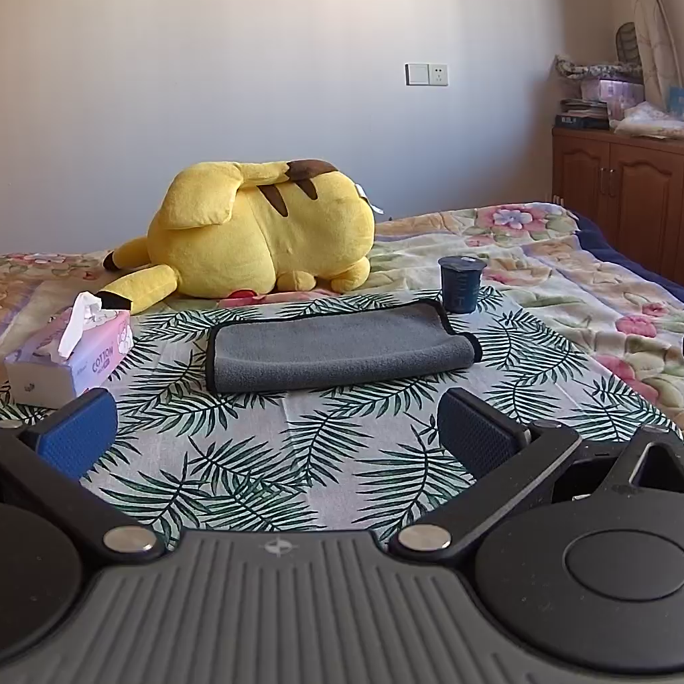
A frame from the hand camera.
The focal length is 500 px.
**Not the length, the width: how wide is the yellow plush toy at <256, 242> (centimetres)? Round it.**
About 22 cm

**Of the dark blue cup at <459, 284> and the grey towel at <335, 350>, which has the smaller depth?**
The grey towel

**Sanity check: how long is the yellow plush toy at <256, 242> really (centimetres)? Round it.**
About 38 cm

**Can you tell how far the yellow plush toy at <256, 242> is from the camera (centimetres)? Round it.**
About 79 cm

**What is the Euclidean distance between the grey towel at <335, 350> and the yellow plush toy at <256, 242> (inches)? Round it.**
About 12 in

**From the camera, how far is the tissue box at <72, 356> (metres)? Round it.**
About 0.46 m

